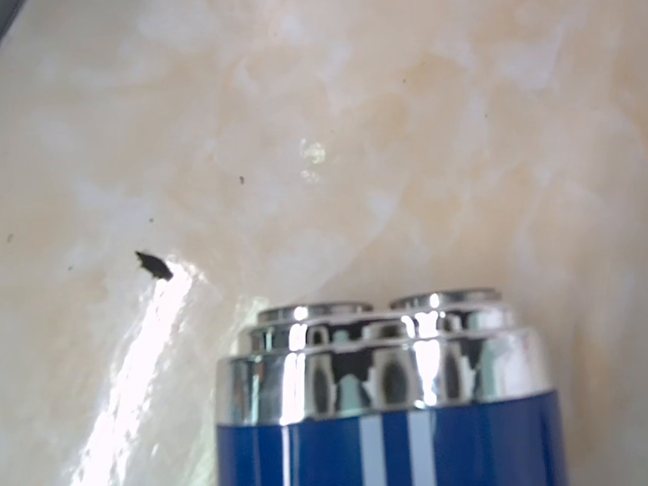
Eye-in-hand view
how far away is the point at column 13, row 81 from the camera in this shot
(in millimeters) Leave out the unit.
130
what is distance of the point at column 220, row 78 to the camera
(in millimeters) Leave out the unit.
124
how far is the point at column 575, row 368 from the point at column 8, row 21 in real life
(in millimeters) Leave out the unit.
149
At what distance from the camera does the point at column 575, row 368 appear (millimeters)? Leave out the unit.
101
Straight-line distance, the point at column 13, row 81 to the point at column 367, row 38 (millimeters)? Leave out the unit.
82
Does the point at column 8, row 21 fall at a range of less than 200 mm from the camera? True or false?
true
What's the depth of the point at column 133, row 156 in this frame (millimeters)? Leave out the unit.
122
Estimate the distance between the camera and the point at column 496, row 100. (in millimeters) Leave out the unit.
116
